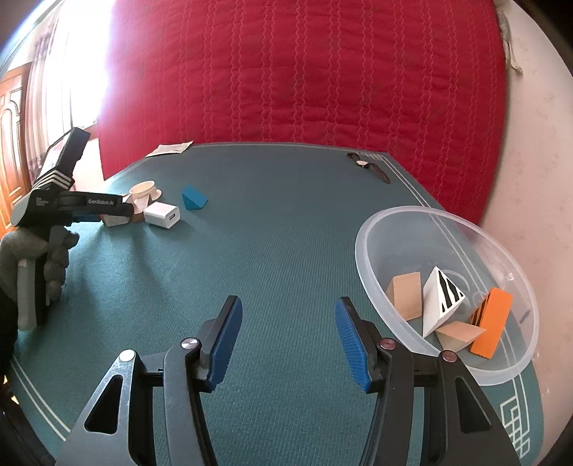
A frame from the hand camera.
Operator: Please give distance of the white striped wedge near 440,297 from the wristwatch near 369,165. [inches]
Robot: roughly 15 in
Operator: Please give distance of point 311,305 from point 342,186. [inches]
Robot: roughly 10 in
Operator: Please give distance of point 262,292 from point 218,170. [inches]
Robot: roughly 13 in
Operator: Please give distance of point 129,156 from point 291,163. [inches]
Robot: roughly 29 in
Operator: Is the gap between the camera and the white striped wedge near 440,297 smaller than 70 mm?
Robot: no
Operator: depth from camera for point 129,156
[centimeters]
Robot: roughly 70 cm
